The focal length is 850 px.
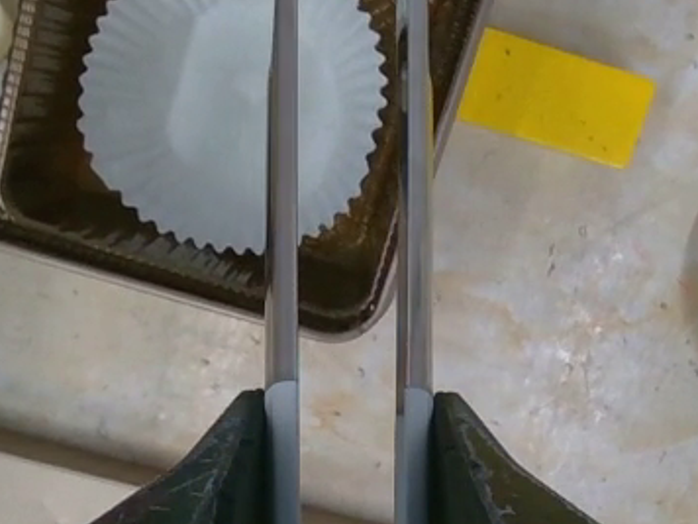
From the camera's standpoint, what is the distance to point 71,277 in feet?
0.852

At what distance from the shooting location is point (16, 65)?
202 millimetres

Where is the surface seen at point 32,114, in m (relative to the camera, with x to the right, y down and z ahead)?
(-0.077, -0.036, 0.211)

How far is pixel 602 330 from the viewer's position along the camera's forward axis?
0.256 metres

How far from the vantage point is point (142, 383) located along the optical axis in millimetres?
265

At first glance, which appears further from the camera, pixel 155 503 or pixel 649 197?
pixel 649 197

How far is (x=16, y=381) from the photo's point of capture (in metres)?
0.266

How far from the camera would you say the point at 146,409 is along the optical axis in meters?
0.266

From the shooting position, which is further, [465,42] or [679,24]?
[679,24]

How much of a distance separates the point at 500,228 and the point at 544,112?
42mm

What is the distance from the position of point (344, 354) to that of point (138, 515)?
171 millimetres

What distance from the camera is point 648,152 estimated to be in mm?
247

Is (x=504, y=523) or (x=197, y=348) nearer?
(x=504, y=523)

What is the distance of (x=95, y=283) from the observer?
260mm

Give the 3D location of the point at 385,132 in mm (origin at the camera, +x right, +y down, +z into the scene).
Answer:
(10, -33, 221)

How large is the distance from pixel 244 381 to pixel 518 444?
0.088 metres

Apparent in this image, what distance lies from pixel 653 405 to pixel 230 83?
161 millimetres

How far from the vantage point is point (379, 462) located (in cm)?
26.6

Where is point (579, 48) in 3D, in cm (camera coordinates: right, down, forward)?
(6.6, -6.1, 24.2)

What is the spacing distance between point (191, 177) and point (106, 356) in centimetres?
6.6

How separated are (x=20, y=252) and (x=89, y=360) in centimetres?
7.3

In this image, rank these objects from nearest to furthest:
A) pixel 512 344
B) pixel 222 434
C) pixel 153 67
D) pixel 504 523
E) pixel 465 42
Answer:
pixel 504 523, pixel 222 434, pixel 465 42, pixel 153 67, pixel 512 344

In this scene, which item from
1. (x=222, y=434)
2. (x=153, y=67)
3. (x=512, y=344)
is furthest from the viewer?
(x=512, y=344)
